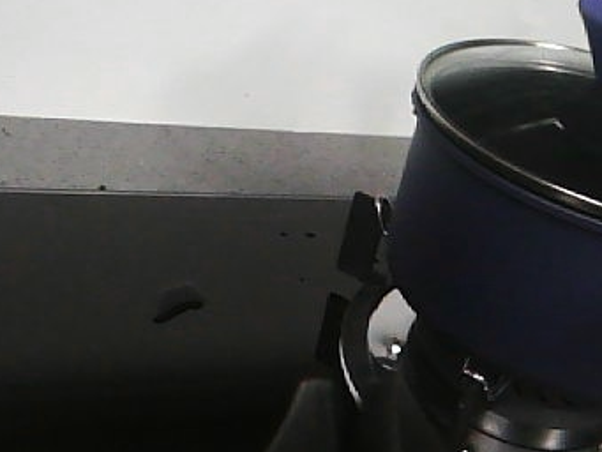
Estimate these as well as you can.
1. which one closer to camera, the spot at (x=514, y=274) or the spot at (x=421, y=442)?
spot at (x=421, y=442)
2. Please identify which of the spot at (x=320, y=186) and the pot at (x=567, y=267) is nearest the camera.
pot at (x=567, y=267)
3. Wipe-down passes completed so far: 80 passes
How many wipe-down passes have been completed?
80 wipe-down passes have been completed.
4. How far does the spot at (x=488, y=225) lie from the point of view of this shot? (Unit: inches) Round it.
12
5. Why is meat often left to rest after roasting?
Resting helps the meat hold on to its juices when it is cut.
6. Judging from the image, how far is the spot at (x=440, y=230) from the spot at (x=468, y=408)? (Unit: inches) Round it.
4
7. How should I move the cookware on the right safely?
Check whether it's hot first, then hold it by its handles and keep it level.
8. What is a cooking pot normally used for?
Boiling or simmering food
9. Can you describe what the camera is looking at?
The view shows a dark, glossy surface with a few small marks on it, next to a speckled grey strip and a pale background. On the right is a blue piece of cookware with a clear, metal-rimmed lid, above some shiny metal parts.
